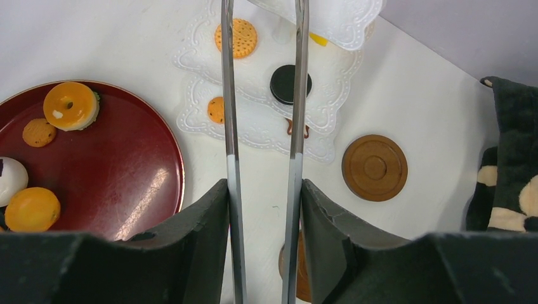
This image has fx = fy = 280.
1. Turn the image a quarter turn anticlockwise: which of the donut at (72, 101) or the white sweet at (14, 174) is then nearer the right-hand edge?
The white sweet
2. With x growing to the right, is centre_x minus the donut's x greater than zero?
Yes
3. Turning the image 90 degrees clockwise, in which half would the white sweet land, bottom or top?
Top
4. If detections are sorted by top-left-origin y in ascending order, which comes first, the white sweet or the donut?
The donut
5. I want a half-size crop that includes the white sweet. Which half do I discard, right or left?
Right
